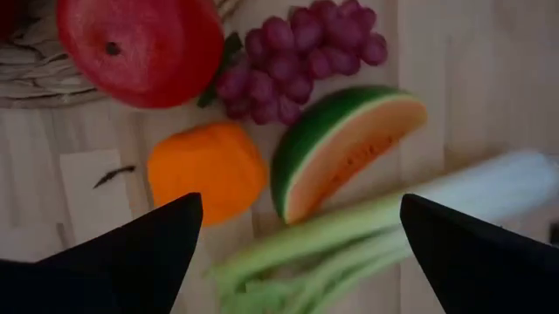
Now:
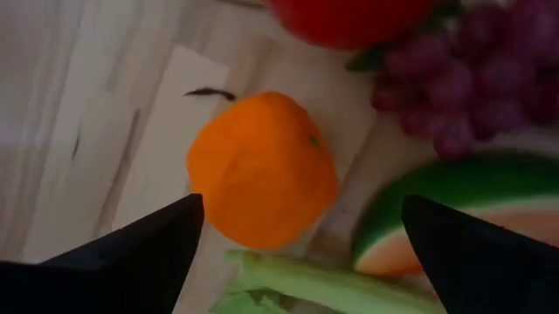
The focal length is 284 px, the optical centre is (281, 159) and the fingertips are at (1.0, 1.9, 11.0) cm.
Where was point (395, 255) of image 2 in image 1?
[302, 198]
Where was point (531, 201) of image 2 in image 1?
[343, 121]
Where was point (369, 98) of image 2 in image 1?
[227, 115]
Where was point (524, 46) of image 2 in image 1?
[282, 47]
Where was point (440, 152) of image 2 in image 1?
[286, 122]
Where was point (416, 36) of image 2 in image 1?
[225, 71]
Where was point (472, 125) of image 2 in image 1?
[290, 99]
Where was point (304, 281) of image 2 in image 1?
[263, 253]
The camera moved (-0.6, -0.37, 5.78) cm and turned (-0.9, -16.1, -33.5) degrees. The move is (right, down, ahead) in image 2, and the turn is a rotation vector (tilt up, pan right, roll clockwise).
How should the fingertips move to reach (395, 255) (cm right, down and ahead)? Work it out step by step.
In image 1: (302, 198)
Lens distortion: small
Without the rotation = (302, 198) rotated by (0.9, 16.1, 33.5) degrees = (355, 224)
Shift in x = 355 − 395 = -40 px
Pixels from centre = 355 − 281 = 74 px
Depth = (focal length × move right − pixels from centre × move ahead) / shift = (284 × (-0.6) − 74 × 5.78) / (-40) = (-170.4 − 427.72) / (-40) = -598.12 / (-40) = 15.0 cm
Right of the camera = (x − centre x) × depth / focal length = (395 − 281) × 15.0 / 284 = 6.0 cm
Down from the camera = (y − centre y) × depth / focal length = (255 − 159) × 15.0 / 284 = 5.1 cm
From the fingertips = (right, down, depth) − fingertips = (6.0, 5.1, 15.0) − (1.0, 1.9, 11.0) = (5.0, 3.2, 4.0) cm
Between the fingers? no
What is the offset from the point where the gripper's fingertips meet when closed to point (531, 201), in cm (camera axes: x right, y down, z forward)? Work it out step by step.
In image 1: (343, 121)
Lens distortion: small
Without the rotation = (343, 121) rotated by (0.9, 16.1, 33.5) degrees = (444, 182)
Shift in x = 444 − 531 = -87 px
Pixels from centre = 444 − 281 = 163 px
Depth = (focal length × move right − pixels from centre × move ahead) / shift = (284 × (-0.6) − 163 × 5.78) / (-87) = (-170.4 − 942.14) / (-87) = -1112.54 / (-87) = 12.8 cm
Right of the camera = (x − centre x) × depth / focal length = (531 − 281) × 12.8 / 284 = 11.3 cm
Down from the camera = (y − centre y) × depth / focal length = (201 − 159) × 12.8 / 284 = 1.9 cm
From the fingertips = (right, down, depth) − fingertips = (11.3, 1.9, 12.8) − (1.0, 1.9, 11.0) = (10.3, 0.0, 1.8) cm
Between the fingers? no
